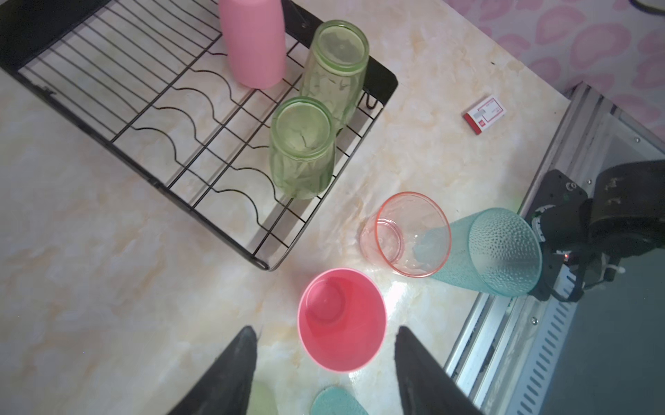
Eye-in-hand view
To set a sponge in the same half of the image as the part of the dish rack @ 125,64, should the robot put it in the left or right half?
Left

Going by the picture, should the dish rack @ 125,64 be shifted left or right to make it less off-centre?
Right

